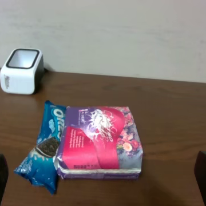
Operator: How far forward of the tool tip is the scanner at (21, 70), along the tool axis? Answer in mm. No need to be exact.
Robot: 370
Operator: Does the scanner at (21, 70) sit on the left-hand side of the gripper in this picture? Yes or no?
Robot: Yes
